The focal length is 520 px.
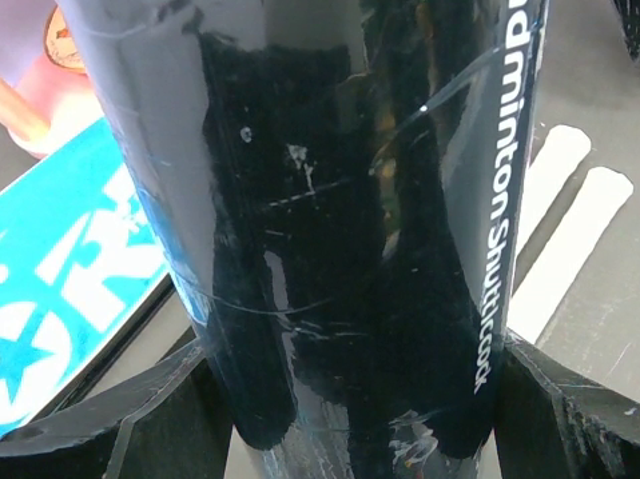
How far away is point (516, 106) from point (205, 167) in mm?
44

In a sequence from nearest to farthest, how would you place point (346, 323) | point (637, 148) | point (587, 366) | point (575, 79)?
1. point (346, 323)
2. point (587, 366)
3. point (637, 148)
4. point (575, 79)

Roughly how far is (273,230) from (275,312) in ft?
0.05

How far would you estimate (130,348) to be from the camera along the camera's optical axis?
0.41 meters

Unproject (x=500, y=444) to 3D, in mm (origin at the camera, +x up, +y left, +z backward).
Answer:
(-51, -45, -124)

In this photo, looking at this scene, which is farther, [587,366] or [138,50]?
[587,366]

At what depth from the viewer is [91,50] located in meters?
0.07

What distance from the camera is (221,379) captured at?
4.27 inches

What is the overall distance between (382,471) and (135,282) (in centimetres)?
36.0

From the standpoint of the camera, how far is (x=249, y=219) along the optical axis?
0.242ft

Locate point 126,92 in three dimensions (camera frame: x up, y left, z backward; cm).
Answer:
(1.9, 2.5, -7.1)

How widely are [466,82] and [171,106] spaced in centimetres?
3.7

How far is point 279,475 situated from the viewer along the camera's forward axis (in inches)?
4.65

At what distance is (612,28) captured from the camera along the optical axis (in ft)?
1.40

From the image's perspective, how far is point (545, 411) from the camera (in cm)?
9.3

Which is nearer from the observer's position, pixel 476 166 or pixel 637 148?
pixel 476 166

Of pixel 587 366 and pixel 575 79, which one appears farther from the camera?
pixel 575 79

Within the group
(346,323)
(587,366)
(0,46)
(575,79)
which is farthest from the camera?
(0,46)

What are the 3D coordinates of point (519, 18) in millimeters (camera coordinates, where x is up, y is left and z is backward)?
(28, -25, -65)

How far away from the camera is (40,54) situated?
59.7 cm

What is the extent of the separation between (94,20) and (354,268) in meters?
0.05

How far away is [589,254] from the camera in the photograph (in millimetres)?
340

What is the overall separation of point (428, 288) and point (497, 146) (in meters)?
0.02
